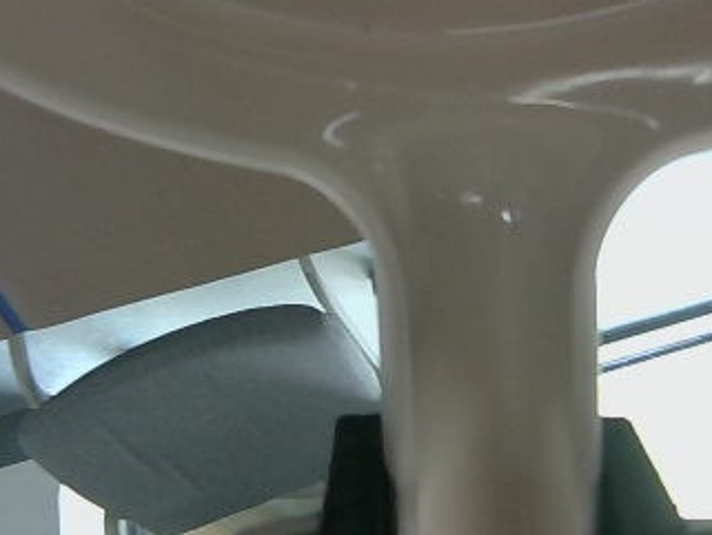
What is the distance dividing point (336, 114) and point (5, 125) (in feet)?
1.458

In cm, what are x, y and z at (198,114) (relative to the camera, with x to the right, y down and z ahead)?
(-2.2, -2.2, 14.9)

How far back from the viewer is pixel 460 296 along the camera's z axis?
13.8cm

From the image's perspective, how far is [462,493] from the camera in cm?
13.4

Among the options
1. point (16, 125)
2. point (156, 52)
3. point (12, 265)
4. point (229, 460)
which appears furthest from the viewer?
point (229, 460)

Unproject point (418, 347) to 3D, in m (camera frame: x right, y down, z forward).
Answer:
(0.008, 0.011, 0.139)

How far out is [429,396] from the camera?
13.7 centimetres

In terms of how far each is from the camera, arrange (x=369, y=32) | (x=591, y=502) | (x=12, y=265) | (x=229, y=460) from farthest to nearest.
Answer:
(x=229, y=460) → (x=12, y=265) → (x=369, y=32) → (x=591, y=502)

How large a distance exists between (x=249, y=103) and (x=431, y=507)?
66 mm

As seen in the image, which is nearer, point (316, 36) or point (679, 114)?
point (679, 114)

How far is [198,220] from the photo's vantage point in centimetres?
63.4

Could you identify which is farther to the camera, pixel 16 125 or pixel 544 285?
pixel 16 125

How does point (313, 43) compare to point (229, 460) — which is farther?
point (229, 460)

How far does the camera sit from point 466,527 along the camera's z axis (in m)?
0.133

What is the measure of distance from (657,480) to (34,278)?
1.860ft

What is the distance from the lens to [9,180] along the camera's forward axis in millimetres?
588

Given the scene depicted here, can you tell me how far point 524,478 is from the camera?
0.132 metres

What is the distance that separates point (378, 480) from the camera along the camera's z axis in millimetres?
137

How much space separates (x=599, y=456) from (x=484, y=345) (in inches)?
0.86

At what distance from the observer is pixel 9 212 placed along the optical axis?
0.605m

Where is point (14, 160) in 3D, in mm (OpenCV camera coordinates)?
(-187, -59, 578)

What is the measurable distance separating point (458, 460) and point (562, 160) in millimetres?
44

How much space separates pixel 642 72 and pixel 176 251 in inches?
20.09
